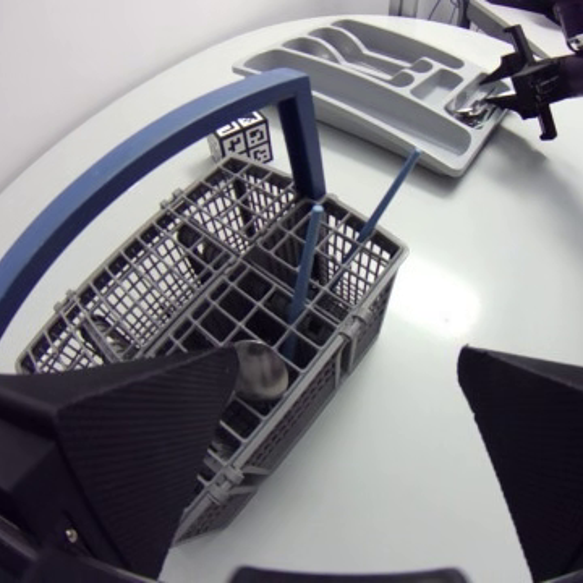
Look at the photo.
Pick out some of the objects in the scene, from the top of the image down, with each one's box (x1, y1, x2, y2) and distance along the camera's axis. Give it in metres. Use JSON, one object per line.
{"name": "gray cutlery tray", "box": [233, 19, 507, 177], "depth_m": 0.441}
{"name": "black and white marker cube", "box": [209, 112, 274, 164], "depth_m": 0.378}
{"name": "blue handled utensil", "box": [283, 204, 324, 360], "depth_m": 0.157}
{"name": "metal spoon", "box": [233, 340, 288, 400], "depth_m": 0.149}

